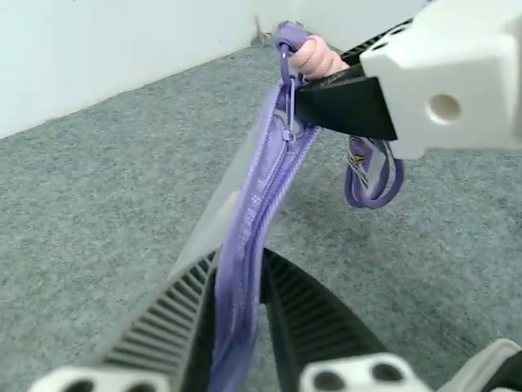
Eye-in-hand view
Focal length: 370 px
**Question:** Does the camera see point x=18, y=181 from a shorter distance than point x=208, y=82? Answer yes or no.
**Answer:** yes

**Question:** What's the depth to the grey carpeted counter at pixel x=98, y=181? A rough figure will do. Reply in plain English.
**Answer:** 39 cm.

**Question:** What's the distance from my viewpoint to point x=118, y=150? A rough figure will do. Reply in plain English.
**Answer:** 43 cm, roughly.

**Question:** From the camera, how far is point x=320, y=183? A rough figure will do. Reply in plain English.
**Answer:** 41 cm.

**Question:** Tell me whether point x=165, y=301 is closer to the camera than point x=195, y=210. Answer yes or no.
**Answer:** yes

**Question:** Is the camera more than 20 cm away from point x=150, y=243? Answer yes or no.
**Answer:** yes

